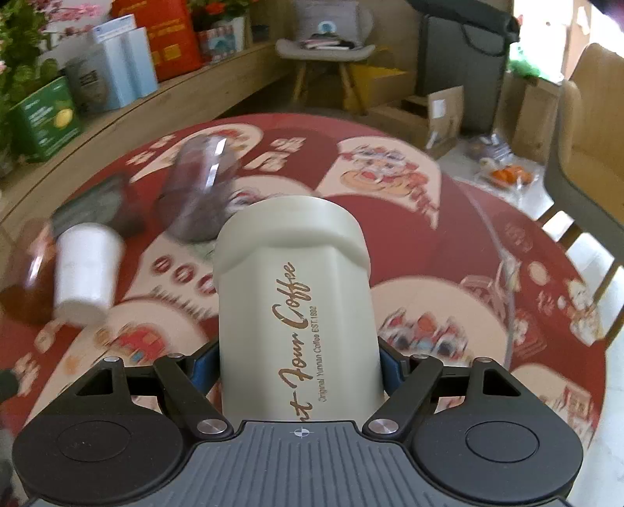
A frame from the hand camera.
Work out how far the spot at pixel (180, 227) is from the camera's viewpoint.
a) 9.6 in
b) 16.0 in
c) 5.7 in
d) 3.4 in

a) 9.6 in

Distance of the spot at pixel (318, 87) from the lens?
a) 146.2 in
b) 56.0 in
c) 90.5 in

b) 56.0 in

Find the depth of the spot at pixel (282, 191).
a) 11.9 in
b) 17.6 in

a) 11.9 in

